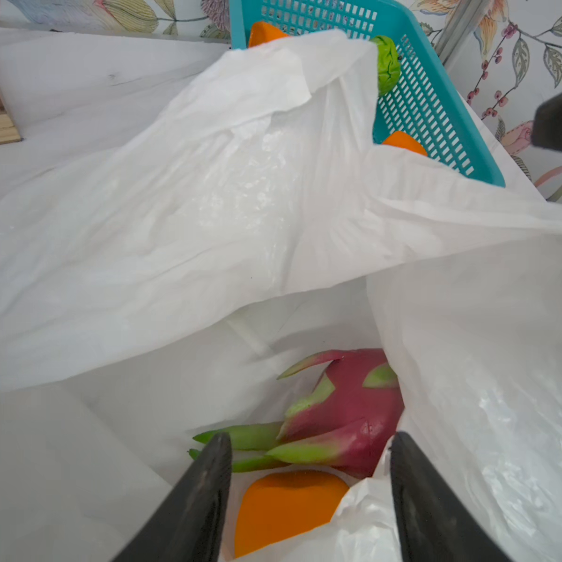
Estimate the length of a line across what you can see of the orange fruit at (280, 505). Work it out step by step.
Real size ≈ 6.6 cm
Edge pixels: (236, 522), (344, 482)
Size in the image = sqrt((344 - 236)^2 + (522 - 482)^2) = 115 px
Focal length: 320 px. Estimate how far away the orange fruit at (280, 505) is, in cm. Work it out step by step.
Distance = focal length * real size / size in the image = 320 * 6.6 / 115 = 18.4 cm
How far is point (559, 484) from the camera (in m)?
0.134
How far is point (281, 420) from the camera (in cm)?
25.0
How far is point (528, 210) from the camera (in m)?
0.107
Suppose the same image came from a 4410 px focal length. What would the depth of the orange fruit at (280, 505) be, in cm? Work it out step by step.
Distance = focal length * real size / size in the image = 4410 * 6.6 / 115 = 253.1 cm
